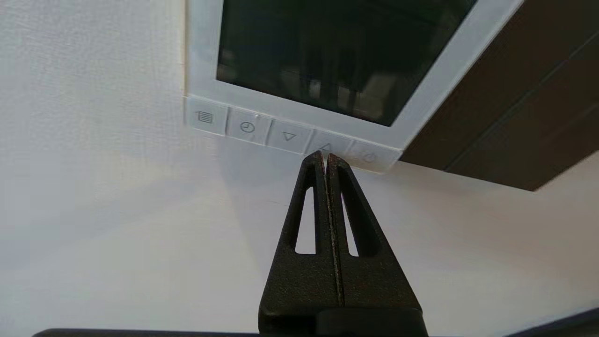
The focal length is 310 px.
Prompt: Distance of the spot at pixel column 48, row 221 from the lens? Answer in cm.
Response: 19.6 cm

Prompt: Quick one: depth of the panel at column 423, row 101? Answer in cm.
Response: 9.8 cm

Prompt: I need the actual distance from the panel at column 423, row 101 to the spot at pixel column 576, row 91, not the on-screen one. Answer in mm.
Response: 56 mm

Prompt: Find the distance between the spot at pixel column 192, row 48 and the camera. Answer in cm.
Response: 9.2 cm

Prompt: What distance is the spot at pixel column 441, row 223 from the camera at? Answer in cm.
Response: 19.2 cm

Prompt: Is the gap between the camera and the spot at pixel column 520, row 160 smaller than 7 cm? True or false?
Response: false

